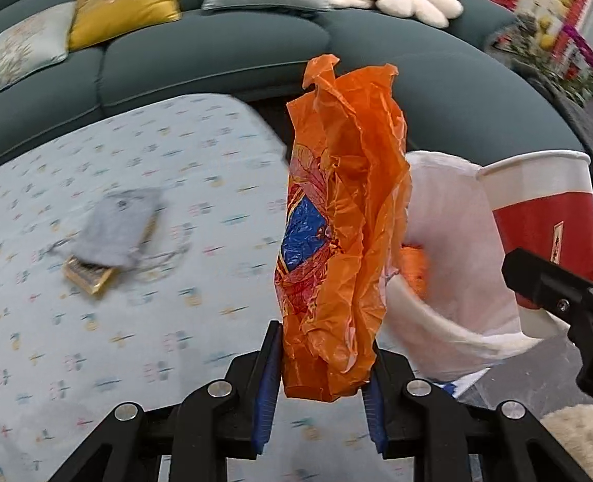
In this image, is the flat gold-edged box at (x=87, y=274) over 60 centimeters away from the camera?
No.

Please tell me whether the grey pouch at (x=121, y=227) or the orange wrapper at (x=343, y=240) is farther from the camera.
That would be the grey pouch.

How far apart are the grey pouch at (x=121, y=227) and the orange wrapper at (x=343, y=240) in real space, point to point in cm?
~24.3 centimeters

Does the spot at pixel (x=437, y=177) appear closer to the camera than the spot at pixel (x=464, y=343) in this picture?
No.

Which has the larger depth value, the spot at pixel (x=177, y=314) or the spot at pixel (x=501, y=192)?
That would be the spot at pixel (x=177, y=314).

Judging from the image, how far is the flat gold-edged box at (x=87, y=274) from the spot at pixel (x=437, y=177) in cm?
Close to 40.0 centimeters.

